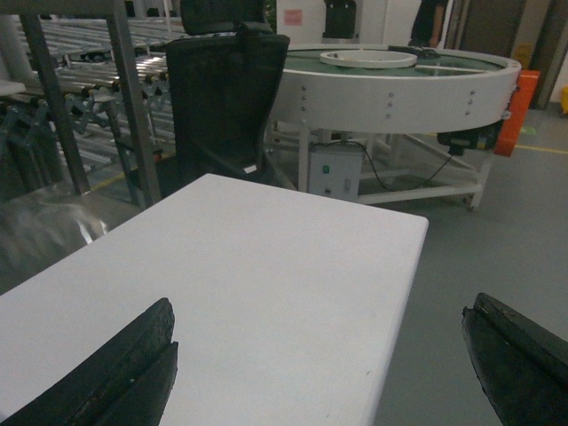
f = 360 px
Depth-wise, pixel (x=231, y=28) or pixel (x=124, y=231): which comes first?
pixel (x=124, y=231)
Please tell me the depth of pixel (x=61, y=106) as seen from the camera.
118.3 cm
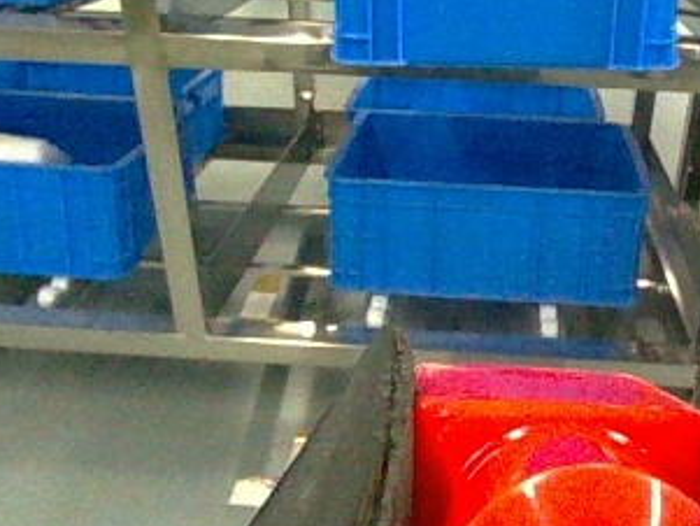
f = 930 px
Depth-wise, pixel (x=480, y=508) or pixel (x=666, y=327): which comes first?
pixel (x=480, y=508)
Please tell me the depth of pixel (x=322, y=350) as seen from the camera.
121.5 cm
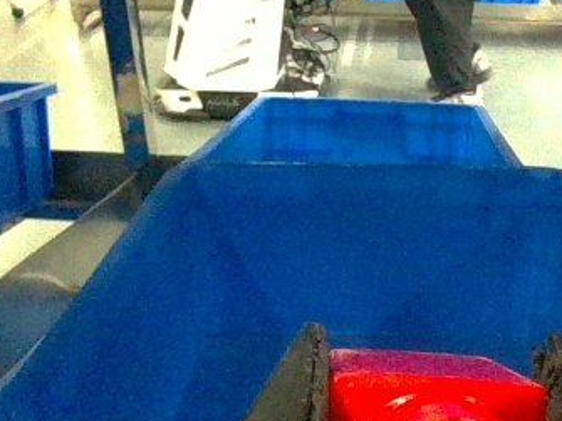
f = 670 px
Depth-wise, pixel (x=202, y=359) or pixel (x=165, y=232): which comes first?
pixel (x=165, y=232)
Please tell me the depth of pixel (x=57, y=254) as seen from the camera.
76.6 cm
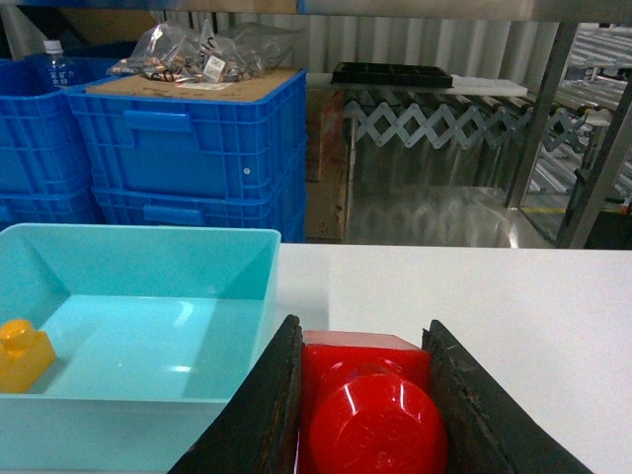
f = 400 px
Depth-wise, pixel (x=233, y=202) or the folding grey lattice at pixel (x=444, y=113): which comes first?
pixel (x=233, y=202)
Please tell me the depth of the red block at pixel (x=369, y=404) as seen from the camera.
7.0 cm
